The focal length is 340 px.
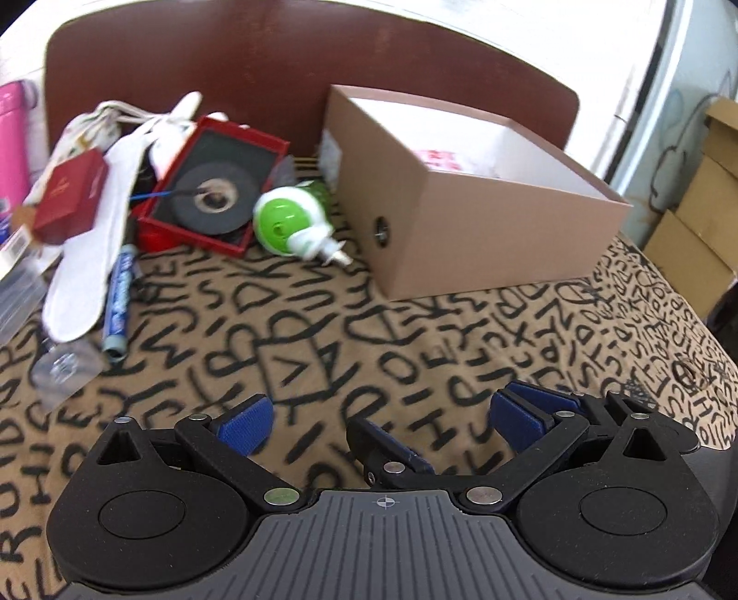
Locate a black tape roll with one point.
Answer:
[215,196]

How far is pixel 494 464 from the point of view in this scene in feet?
0.631

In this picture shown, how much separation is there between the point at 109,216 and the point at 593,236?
0.495 meters

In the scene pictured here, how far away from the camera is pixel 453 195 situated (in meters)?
0.219

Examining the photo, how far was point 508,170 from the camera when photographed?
19.76 inches

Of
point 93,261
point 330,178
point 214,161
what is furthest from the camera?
point 330,178

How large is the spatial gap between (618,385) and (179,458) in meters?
0.341

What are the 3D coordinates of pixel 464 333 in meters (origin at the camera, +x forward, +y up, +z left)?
(0.272, -0.017, -0.066)

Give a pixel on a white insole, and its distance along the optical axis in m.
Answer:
[92,249], 0.214 m

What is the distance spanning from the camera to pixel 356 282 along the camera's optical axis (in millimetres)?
288

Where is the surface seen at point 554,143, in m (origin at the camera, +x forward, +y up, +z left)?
(0.541, 0.325, -0.329)

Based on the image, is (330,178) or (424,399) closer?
(424,399)

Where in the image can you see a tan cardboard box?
(461, 217)

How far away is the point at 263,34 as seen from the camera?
11.35 inches

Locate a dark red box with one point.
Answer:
(69, 194)

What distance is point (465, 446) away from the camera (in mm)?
198

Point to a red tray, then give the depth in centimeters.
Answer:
[217,153], 29.0 centimeters

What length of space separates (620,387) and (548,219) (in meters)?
0.173

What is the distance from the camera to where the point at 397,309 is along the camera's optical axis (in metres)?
0.276

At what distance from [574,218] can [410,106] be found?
0.269m

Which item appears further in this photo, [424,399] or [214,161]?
[214,161]

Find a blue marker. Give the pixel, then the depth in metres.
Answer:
(119, 305), 0.188 metres

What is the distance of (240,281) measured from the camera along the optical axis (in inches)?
10.09
